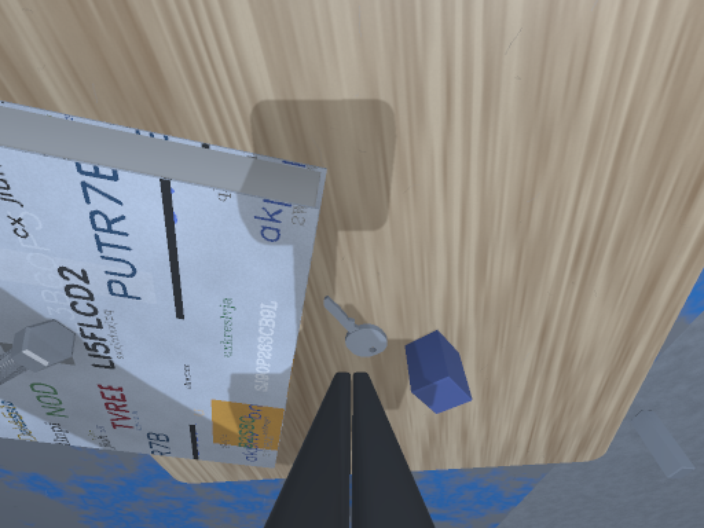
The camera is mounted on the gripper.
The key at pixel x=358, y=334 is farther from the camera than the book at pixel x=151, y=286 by 0.055 m.
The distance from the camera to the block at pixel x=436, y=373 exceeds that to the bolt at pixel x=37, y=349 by 0.037 m.
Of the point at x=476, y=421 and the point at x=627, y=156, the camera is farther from the point at x=476, y=421.
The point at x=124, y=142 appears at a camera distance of 0.115 m.
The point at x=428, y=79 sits 0.112 m from the camera.
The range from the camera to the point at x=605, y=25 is 0.103 m.
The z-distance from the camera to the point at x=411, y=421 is 0.229 m.
